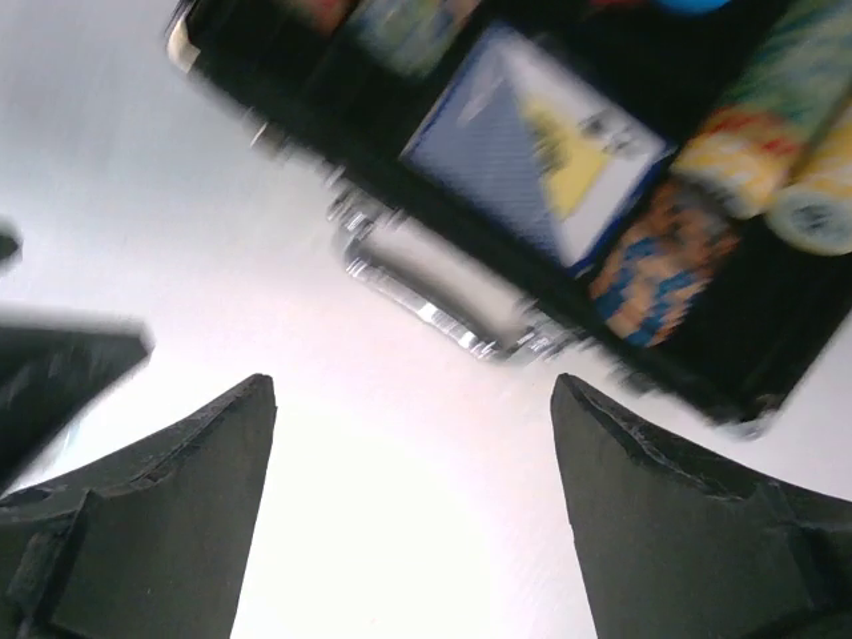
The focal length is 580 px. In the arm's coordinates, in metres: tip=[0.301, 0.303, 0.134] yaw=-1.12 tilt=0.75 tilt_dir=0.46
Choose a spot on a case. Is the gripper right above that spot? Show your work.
Case: at (338, 112)
Spot straight below the gripper: (416, 318)
Error right in the image ~ -0.032 m
Error up in the image ~ 0.089 m
Image right, in the arm's axes = (cos(yaw), sin(yaw)) = (cos(-1.12), sin(-1.12)) = (0.436, -0.900)
Image up, in the arm's axes = (-sin(yaw), cos(yaw)) = (0.900, 0.436)
Move = error right * image right + error up * image up = -0.032 * (0.436, -0.900) + 0.089 * (0.900, 0.436) = (0.066, 0.068) m
Goal = tip + move = (0.301, 0.303) + (0.066, 0.068) = (0.367, 0.371) m
Distance to move = sqrt(0.066**2 + 0.068**2) = 0.095 m
Lined up (within 0.02 m)? 0.095 >= 0.02, so no
